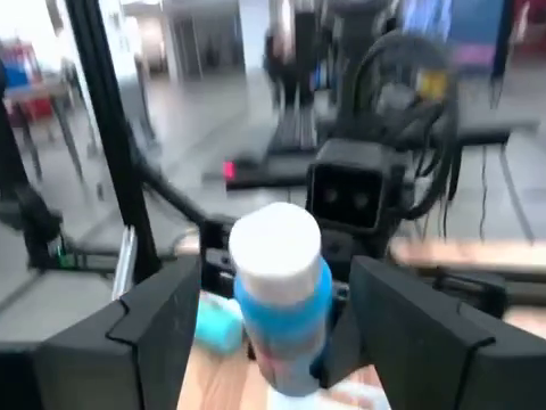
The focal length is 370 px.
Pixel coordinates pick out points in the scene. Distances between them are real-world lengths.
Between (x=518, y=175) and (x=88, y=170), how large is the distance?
4.018m

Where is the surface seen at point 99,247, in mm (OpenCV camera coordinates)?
(-369, 91, 751)

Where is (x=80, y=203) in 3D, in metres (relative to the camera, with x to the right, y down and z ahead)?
(-1.721, -0.015, 3.140)

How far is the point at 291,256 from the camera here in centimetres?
12.5

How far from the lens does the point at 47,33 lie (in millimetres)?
3488

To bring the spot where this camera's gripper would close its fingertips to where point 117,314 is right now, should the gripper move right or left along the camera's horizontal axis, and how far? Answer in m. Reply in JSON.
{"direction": "left", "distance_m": 0.030}

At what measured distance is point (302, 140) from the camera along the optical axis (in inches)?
42.27

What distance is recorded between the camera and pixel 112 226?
2.721 m

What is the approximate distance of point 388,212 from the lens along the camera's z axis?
0.734ft

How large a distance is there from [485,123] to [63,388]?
1.031 metres

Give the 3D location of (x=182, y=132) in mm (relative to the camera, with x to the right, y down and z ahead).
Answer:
(-1186, -943, 4729)

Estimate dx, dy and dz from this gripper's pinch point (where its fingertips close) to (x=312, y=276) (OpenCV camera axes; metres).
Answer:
(0.012, 0.005, 0.018)

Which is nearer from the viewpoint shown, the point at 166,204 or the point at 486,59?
the point at 166,204

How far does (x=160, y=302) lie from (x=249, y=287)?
0.062 meters

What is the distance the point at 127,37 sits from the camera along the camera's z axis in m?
3.625

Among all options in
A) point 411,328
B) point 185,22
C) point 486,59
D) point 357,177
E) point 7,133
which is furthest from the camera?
point 185,22

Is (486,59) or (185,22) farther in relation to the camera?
(185,22)

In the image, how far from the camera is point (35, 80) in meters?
3.302

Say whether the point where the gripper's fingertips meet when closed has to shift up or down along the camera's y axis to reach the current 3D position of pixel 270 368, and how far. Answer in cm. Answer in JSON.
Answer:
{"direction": "down", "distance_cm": 5.3}

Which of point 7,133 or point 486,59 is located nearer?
point 7,133

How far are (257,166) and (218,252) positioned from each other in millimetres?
716

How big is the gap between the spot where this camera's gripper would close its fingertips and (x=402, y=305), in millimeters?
40

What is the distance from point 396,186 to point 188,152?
13.444ft

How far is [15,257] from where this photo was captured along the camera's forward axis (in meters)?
2.358

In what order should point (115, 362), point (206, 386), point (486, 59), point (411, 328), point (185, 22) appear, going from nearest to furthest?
point (115, 362) < point (411, 328) < point (206, 386) < point (486, 59) < point (185, 22)

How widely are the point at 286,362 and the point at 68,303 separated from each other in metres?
2.110

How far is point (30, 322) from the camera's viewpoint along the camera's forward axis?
176.3cm
